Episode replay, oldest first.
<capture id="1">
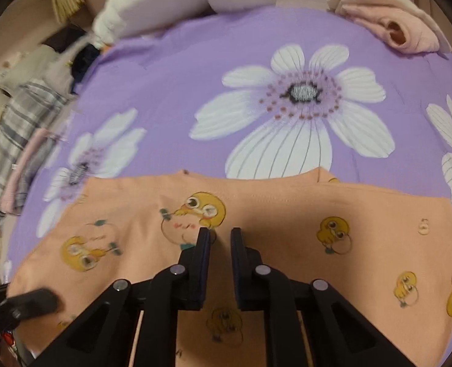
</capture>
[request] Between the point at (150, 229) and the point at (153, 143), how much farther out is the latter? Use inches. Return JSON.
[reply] {"answer_in": 2.9}
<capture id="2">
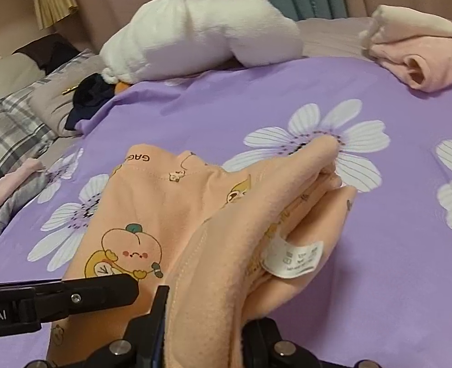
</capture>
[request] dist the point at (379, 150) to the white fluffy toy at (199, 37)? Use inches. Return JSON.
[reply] {"answer_in": 15.7}
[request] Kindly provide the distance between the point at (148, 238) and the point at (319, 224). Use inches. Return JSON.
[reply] {"answer_in": 4.3}
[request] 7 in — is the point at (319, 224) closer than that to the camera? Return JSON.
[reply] {"answer": true}
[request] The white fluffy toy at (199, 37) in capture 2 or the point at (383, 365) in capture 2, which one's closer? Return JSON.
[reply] {"answer": "point at (383, 365) in capture 2"}
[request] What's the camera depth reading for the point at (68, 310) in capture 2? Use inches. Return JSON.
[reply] {"answer_in": 4.2}
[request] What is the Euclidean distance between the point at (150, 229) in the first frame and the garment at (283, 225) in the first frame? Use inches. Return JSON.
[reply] {"answer_in": 3.8}
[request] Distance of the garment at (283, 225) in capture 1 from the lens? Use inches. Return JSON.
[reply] {"answer_in": 4.4}
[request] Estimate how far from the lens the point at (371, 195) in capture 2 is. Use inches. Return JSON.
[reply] {"answer_in": 11.0}
